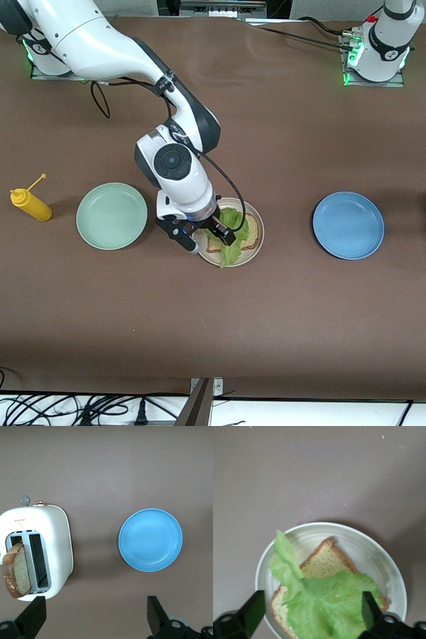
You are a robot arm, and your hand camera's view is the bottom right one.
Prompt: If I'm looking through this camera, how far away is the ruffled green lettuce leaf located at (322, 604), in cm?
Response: approximately 21.3 centimetres

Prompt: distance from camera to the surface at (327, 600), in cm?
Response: approximately 21.1 centimetres

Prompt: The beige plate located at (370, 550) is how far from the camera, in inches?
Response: approximately 8.1 inches

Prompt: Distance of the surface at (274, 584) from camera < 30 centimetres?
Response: yes

